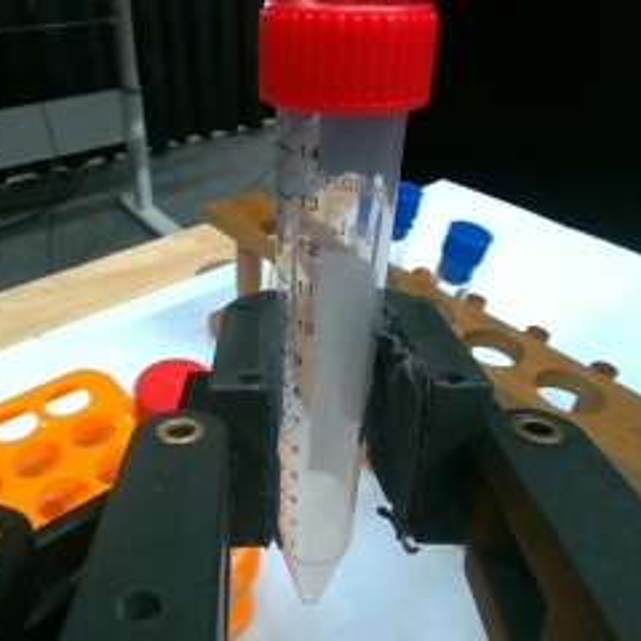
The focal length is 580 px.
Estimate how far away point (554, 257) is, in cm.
43.7
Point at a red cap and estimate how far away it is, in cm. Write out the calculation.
Position in the image: (345, 57)
Endpoints: (260, 58), (431, 58)
Span in the image = 431 - 260 = 171 px
Physical span: about 1.8 cm
Depth = focal length * physical span / span in the image = 580 * 1.8 / 171 = 6.1 cm
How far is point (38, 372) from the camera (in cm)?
32.7
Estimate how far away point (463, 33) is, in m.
1.099
